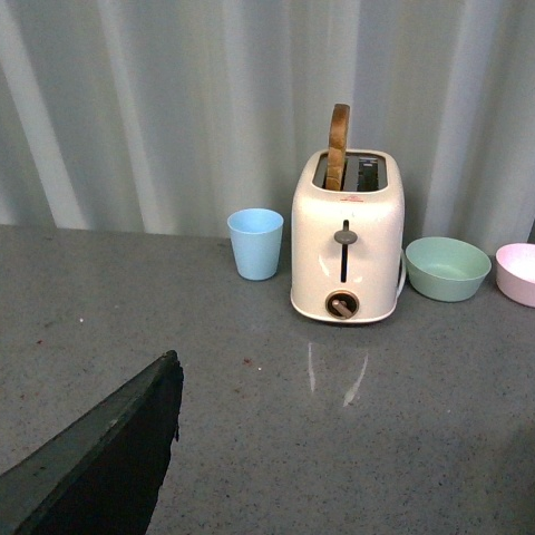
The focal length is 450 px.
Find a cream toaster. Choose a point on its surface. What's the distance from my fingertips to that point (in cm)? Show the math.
Where the fingertips would meet: pixel (362, 368), depth ~ 10.2 cm
Cream toaster: pixel (348, 229), depth ~ 47.2 cm
Ahead = object depth - fingertip depth = 47.2 - 10.2 = 37.0 cm
Right of the fingertips ~ 1.7 cm
Down from the fingertips ~ -6.9 cm
Straight-line distance = sqrt(ahead**2 + right**2 + down**2) = sqrt(37.0**2 + 1.7**2 + (-6.9)**2) = 37.7 cm
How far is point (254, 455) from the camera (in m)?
0.400
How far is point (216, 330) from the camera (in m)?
0.552
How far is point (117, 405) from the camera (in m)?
0.078
